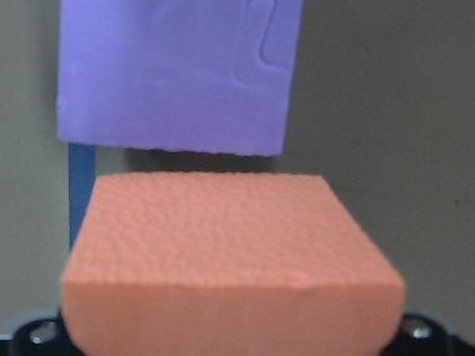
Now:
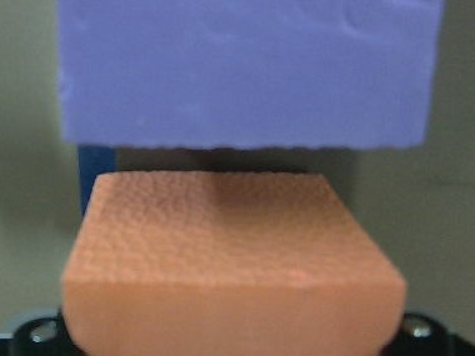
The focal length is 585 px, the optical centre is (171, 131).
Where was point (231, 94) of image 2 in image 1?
[164, 117]
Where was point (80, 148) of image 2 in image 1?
[70, 146]
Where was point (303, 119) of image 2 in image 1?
[207, 135]
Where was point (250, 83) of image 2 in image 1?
[175, 110]
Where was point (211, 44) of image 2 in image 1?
[152, 86]
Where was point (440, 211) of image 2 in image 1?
hidden
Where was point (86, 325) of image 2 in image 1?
moved
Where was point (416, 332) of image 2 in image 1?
on the gripper
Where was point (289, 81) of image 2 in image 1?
[199, 111]
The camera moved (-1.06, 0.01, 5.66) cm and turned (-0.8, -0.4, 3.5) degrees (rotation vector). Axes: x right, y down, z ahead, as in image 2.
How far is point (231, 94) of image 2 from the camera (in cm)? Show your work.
In image 1: (164, 117)
Lens distortion: small
Without the rotation = (164, 117) rotated by (0.8, 0.4, -3.5) degrees = (167, 109)
Disparity in x = 167 − 231 = -64 px
Pixels from centre = 167 − 171 = -4 px
Depth = (focal length × move right − pixels from centre × move ahead) ÷ disparity = (585 × (-1.06) − (-4) × 5.66) ÷ (-64) = (-620.1 − (-22.64)) ÷ (-64) = -597.46 ÷ (-64) = 9.3 cm
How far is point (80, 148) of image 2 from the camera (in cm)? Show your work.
In image 1: (70, 146)
Lens distortion: small
Without the rotation = (70, 146) rotated by (0.8, 0.4, -3.5) degrees = (75, 144)
Disparity in x = 75 − 80 = -5 px, too small to triangulate
Depth ≈ 15.6 cm
